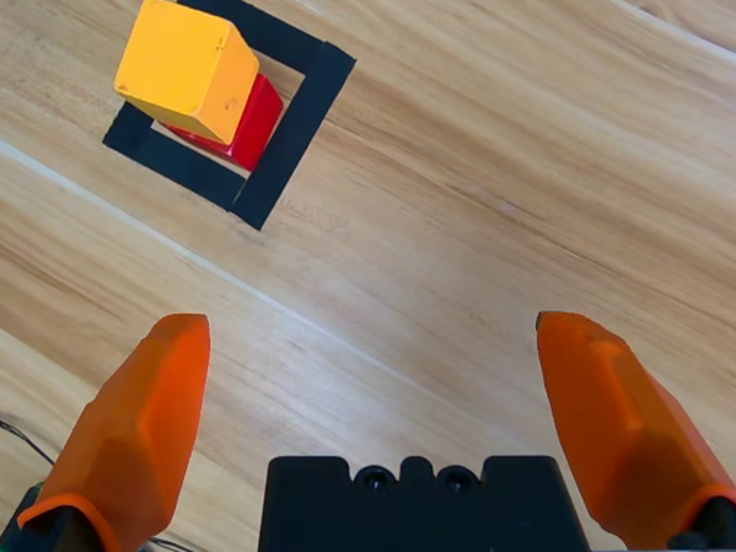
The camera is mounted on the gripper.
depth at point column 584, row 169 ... 29 centimeters
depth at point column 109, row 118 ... 31 centimeters
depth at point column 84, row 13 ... 31 centimeters
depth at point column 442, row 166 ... 29 centimeters
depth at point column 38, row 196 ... 31 centimeters
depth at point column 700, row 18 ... 29 centimeters
